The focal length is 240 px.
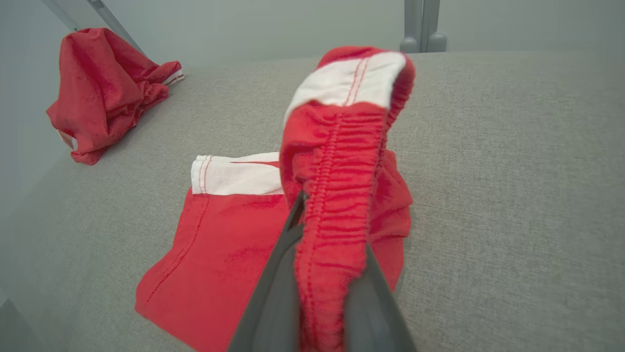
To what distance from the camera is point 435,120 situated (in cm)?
21.2

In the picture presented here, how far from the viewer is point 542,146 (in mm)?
173

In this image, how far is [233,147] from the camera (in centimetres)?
26.2

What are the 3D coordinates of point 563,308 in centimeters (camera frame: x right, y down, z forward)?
(13.5, 7.2, 12.2)

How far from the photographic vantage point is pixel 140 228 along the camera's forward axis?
23.7 cm

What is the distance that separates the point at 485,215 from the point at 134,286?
0.284 metres

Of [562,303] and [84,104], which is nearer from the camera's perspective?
[562,303]

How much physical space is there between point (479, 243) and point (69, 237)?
0.405m

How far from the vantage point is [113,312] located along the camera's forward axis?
0.201 metres

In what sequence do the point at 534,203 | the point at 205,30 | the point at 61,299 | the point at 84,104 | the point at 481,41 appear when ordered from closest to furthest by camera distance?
1. the point at 534,203
2. the point at 61,299
3. the point at 84,104
4. the point at 481,41
5. the point at 205,30

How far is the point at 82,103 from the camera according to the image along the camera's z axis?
29.1cm

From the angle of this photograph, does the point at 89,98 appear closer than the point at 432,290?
No

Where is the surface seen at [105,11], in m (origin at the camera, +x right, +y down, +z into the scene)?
(-0.613, -0.482, 0.679)

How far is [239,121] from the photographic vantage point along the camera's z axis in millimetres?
286

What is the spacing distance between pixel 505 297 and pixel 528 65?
22.2cm

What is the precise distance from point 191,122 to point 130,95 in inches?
3.91

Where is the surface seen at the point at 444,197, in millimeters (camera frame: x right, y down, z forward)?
(94, 17, 171)

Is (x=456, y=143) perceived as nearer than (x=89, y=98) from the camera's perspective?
Yes

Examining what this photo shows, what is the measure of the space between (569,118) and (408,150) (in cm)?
12.6

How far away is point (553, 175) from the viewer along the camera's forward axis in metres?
0.159

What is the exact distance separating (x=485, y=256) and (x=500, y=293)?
0.021m

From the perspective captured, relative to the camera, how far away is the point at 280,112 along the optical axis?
0.276 m

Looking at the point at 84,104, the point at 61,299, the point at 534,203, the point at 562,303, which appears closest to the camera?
the point at 562,303
